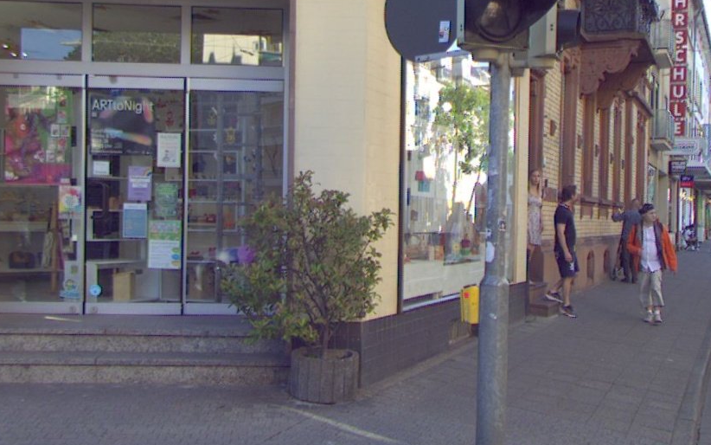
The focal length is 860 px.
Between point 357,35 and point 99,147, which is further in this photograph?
point 99,147

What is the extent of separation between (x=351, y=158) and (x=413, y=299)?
1819 millimetres

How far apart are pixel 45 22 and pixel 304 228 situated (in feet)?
12.3

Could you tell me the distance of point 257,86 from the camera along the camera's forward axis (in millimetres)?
7892

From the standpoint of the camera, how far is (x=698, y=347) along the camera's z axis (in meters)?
9.94

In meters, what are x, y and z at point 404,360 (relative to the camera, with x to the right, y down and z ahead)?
(0.42, 1.13, 7.33)

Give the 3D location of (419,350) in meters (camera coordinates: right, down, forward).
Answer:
(0.58, 1.10, 7.71)

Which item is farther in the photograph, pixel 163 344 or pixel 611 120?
pixel 611 120

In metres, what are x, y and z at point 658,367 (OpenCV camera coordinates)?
(2.95, 1.36, 8.40)

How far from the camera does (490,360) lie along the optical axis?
318 inches

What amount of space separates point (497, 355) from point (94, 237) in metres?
4.01

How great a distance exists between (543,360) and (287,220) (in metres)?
3.52

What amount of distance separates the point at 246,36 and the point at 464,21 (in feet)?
21.1

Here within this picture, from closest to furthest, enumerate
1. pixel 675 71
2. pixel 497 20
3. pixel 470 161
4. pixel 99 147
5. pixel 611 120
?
pixel 497 20, pixel 99 147, pixel 470 161, pixel 611 120, pixel 675 71

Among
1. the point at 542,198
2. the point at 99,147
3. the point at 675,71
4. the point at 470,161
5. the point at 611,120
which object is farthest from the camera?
the point at 675,71

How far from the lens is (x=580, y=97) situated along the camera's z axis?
52.6 feet

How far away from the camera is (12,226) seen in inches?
438

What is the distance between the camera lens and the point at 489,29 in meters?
4.26

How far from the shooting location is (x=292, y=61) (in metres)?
6.55

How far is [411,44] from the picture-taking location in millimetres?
5189

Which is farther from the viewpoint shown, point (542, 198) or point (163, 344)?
point (542, 198)

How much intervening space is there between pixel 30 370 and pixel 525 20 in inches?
174

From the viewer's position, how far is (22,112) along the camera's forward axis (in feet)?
25.5
